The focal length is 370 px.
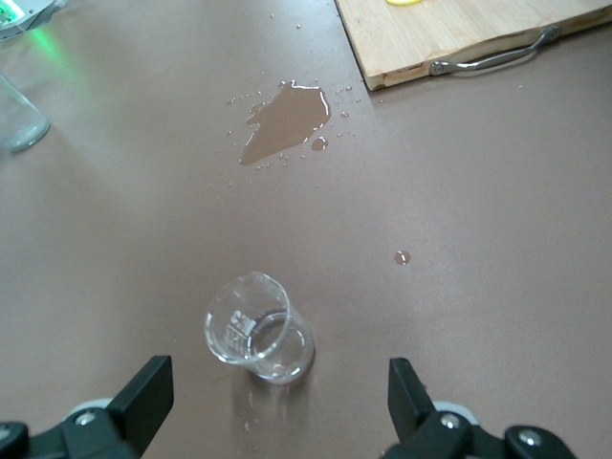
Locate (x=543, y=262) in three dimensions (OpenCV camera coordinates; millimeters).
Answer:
(146, 19, 228)

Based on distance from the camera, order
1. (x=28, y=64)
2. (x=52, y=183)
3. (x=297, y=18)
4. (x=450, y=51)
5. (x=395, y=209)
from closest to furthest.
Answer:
(x=395, y=209) < (x=450, y=51) < (x=52, y=183) < (x=297, y=18) < (x=28, y=64)

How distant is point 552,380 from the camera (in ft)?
0.627

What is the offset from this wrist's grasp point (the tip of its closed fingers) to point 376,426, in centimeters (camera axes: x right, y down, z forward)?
(4.8, 4.7, 3.7)

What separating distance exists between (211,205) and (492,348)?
0.824ft

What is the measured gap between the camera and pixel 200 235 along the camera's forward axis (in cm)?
32.1

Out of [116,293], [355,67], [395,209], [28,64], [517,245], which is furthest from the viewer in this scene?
[28,64]

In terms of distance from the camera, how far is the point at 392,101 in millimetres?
356

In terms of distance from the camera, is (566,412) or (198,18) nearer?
(566,412)

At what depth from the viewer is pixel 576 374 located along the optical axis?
0.622 ft

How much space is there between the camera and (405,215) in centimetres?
27.6

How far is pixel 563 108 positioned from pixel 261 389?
313mm

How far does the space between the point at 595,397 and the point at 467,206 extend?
134mm

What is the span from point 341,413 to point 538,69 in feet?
1.094

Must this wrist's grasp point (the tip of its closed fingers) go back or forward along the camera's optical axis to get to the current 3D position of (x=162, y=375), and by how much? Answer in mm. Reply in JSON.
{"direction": "back", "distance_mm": 24}

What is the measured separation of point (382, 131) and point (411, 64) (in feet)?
0.257

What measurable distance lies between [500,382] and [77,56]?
2.662 ft

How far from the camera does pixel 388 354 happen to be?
221mm

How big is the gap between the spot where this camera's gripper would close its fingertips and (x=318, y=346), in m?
0.076

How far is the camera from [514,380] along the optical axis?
19.6 cm

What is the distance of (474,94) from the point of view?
1.089 ft

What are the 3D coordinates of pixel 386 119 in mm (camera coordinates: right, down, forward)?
(73, -105, 344)

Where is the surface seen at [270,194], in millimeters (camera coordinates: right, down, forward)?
(-34, -32, 327)

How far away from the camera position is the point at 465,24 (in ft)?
1.209

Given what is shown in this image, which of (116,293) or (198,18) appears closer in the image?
(116,293)

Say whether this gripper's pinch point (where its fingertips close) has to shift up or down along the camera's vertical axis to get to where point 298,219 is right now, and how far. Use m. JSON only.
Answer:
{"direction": "up", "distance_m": 0.069}

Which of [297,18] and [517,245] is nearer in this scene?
[517,245]
